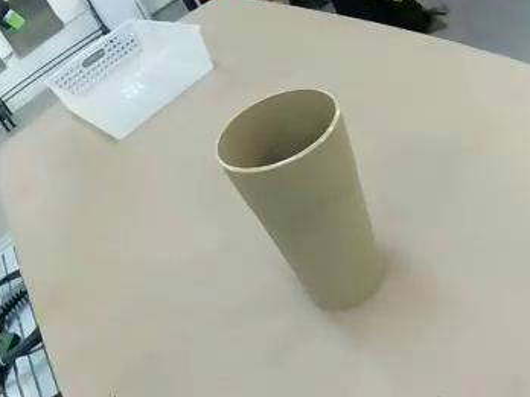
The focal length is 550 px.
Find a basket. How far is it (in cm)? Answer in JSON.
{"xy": [156, 64], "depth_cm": 75.2}
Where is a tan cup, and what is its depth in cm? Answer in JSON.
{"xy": [312, 196], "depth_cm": 33.7}
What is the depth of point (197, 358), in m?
0.455
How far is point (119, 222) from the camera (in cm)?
64.1
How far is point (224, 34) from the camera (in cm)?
91.8
